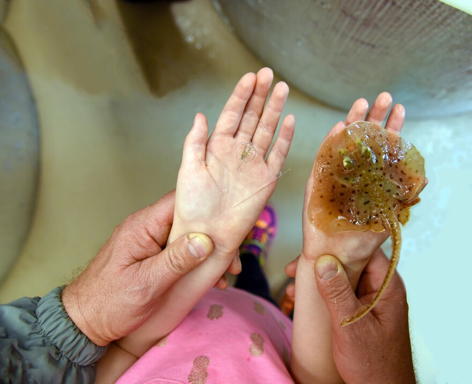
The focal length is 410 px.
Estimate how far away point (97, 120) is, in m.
0.66
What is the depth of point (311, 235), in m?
0.40
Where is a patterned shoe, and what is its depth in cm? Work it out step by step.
Location: (261, 235)
Opposite edges: (252, 254), (273, 207)
Span in the image = √((273 - 252)² + (254 - 207)²) = 51 px
Actual span ≈ 9.0 cm
Depth = focal length × actual span / span in the image = 410 × 9.0 / 51 = 72.4 cm
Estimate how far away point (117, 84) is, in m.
0.66
